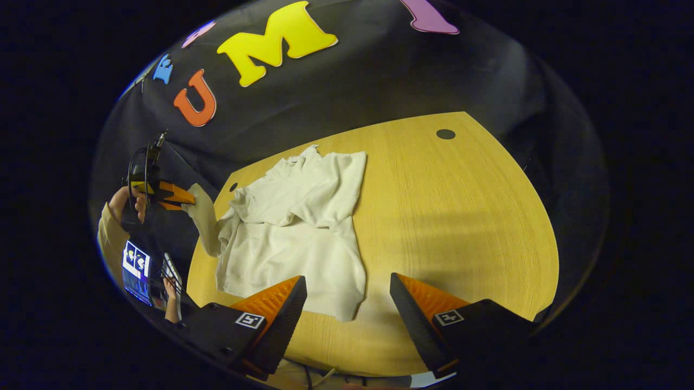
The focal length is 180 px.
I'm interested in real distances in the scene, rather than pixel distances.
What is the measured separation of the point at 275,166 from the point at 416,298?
0.610 meters

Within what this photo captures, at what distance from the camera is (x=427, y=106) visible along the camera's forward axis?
46.8 centimetres

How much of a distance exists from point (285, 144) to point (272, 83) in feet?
1.006

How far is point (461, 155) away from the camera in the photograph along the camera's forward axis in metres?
0.337

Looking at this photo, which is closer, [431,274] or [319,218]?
[431,274]

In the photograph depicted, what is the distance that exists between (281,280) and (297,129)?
57.2cm

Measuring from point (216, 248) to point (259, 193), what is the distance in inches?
10.01

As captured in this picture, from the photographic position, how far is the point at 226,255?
36.3 cm

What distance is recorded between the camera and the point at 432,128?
17.33 inches

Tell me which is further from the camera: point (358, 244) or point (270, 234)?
point (270, 234)

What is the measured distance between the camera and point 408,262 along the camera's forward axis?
248 mm

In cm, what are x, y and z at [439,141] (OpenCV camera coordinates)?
(24.4, -17.5, 39.3)

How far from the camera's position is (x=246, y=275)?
315 millimetres

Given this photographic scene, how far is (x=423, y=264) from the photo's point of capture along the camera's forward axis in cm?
23.6

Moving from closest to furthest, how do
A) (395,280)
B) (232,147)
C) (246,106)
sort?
1. (395,280)
2. (246,106)
3. (232,147)

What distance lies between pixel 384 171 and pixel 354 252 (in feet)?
0.736

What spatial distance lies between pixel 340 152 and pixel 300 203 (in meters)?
0.260

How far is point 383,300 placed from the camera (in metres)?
0.220

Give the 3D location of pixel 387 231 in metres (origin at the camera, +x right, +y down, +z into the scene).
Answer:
(0.070, 0.064, 0.298)

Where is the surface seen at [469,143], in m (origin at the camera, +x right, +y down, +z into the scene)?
(0.316, -0.166, 0.349)

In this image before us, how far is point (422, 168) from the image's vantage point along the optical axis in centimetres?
35.9

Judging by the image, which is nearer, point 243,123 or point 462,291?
point 462,291

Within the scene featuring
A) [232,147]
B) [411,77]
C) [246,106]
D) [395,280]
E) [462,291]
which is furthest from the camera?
[232,147]
